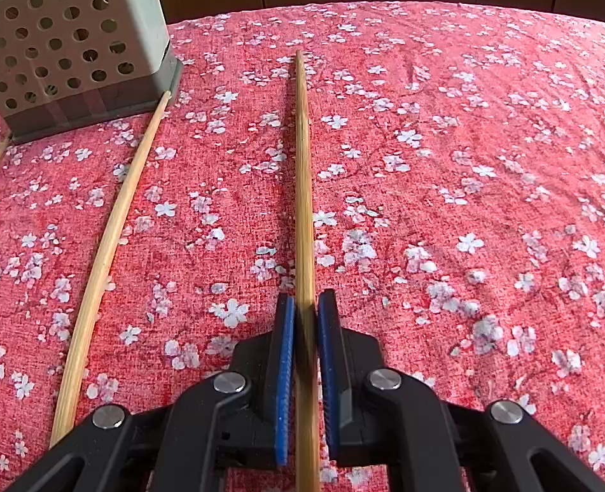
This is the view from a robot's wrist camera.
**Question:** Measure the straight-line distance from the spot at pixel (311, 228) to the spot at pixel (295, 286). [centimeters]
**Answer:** approx 2.4 cm

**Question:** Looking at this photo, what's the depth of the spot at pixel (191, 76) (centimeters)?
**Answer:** Its depth is about 23.0 cm.

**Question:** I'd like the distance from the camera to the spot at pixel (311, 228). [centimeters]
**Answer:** Around 14.9 cm.

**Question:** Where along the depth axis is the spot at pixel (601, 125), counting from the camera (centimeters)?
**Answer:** The spot at pixel (601, 125) sits about 17.9 cm away.

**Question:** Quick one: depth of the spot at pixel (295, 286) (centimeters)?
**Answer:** Looks like 13.7 cm.

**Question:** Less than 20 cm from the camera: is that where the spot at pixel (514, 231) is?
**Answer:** Yes.

